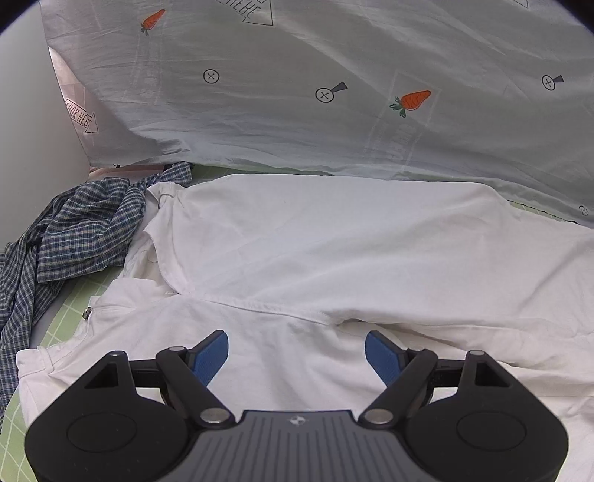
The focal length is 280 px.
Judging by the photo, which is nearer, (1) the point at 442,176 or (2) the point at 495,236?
(2) the point at 495,236

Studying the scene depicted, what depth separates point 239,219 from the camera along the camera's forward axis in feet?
1.066

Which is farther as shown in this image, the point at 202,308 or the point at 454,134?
the point at 454,134

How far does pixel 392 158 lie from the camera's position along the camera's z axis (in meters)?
0.426

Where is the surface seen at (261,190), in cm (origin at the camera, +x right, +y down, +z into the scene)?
(-4.5, -10.3, 35.3)

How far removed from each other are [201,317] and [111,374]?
0.459 ft

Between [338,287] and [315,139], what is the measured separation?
306 millimetres

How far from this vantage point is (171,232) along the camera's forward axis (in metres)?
0.283

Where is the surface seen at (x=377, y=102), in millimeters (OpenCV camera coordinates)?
(122, -253, 354)

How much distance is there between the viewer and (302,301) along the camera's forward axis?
0.218 m

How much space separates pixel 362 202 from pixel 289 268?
147mm

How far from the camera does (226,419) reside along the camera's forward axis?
2.32 inches

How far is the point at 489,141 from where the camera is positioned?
34.9 centimetres

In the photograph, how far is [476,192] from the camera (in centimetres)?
31.7

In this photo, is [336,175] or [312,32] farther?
[336,175]

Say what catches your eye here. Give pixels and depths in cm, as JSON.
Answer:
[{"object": "white garment", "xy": [333, 241], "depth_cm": 28.3}, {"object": "printed backdrop sheet", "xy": [333, 55], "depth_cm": 30.5}, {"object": "green grid mat", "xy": [70, 296], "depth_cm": 28.8}]

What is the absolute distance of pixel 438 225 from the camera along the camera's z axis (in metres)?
0.286

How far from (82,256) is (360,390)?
33.0 cm
